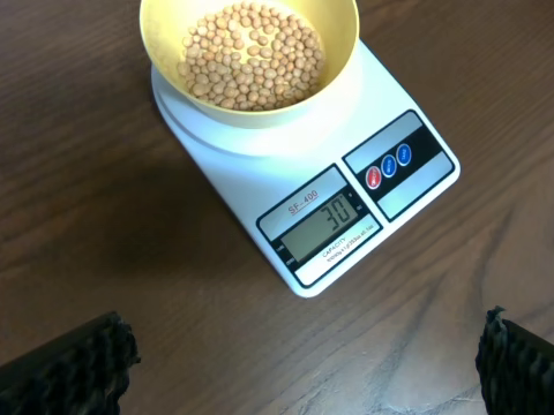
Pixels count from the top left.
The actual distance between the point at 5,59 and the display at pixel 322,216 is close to 25.6 cm.
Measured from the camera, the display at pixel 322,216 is 24.3 cm away.
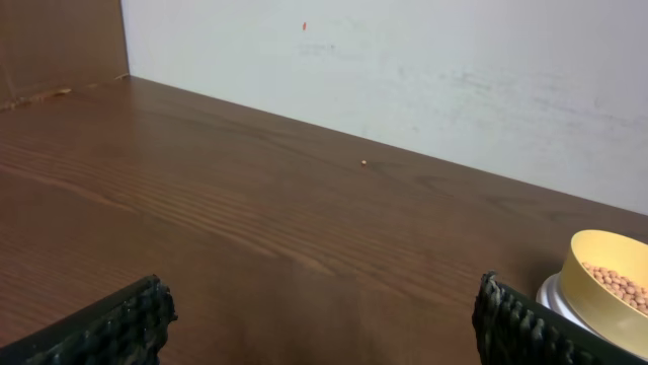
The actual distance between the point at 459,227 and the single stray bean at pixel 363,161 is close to 18.2 cm.
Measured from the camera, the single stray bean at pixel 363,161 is 53.9 cm away.
